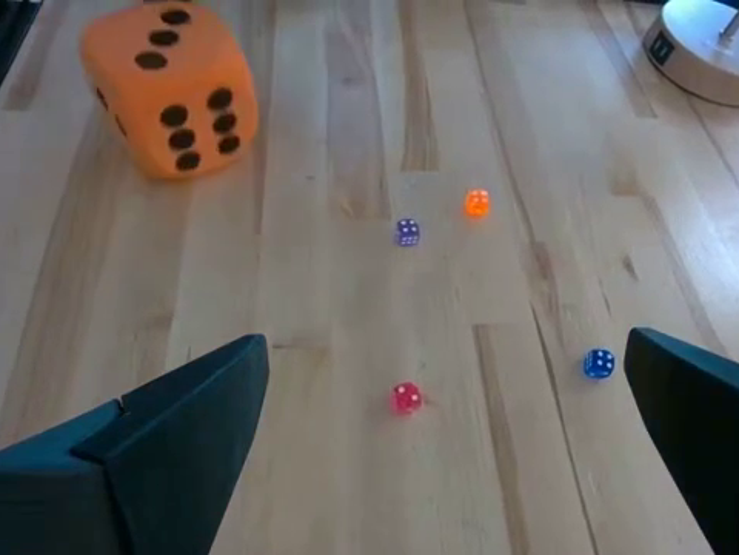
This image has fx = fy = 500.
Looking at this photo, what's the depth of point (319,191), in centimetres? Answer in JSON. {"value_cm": 35.7}
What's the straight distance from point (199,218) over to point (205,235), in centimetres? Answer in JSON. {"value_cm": 1.5}
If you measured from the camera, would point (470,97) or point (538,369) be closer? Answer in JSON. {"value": "point (538,369)"}
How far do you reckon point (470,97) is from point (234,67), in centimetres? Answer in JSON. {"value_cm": 21.3}
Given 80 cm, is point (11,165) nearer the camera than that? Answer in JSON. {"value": true}
